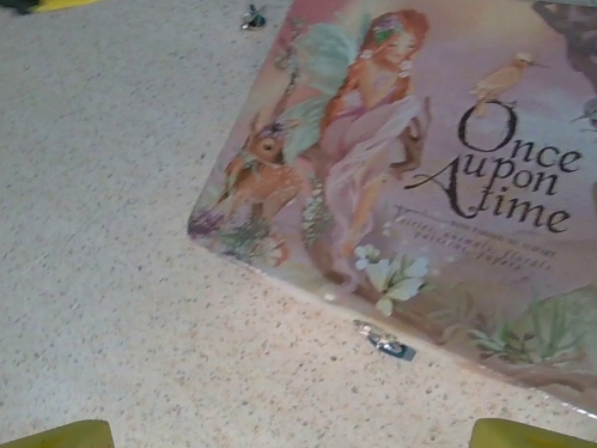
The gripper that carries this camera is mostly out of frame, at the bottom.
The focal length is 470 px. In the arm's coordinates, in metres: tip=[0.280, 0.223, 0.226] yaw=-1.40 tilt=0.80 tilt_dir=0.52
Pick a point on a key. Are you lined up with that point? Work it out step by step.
Key: pixel (253, 18)
Spot straight below the gripper: (406, 414)
Gap right in the image: about -0.101 m
Gap up in the image: about 0.324 m
Image right, in the arm's axes = (cos(yaw), sin(yaw)) = (cos(-1.40), sin(-1.40)) = (0.170, -0.985)
Image up, in the arm's axes = (-sin(yaw), cos(yaw)) = (0.985, 0.170)
Move = gap right * image right + gap up * image up = -0.101 * (0.170, -0.985) + 0.324 * (0.985, 0.170) = (0.302, 0.155) m
Goal = tip + move = (0.280, 0.223) + (0.302, 0.155) = (0.582, 0.378) m
Length of the move = sqrt(0.302^2 + 0.155^2) = 0.339 m
Lined up (within 0.02 m)? 0.339 >= 0.02, so no
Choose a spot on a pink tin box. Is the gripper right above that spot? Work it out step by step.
Pink tin box: pixel (473, 192)
Spot straight below the gripper: (406, 414)
Gap right in the image: about 0.048 m
Gap up in the image: about 0.101 m
Image right, in the arm's axes = (cos(yaw), sin(yaw)) = (cos(-1.40), sin(-1.40)) = (0.170, -0.985)
Image up, in the arm's axes = (-sin(yaw), cos(yaw)) = (0.985, 0.170)
Move = gap right * image right + gap up * image up = 0.048 * (0.170, -0.985) + 0.101 * (0.985, 0.170) = (0.108, -0.030) m
Goal = tip + move = (0.280, 0.223) + (0.108, -0.030) = (0.388, 0.193) m
Length of the move = sqrt(0.108^2 + (-0.030)^2) = 0.112 m
Lined up (within 0.02 m)? 0.112 >= 0.02, so no
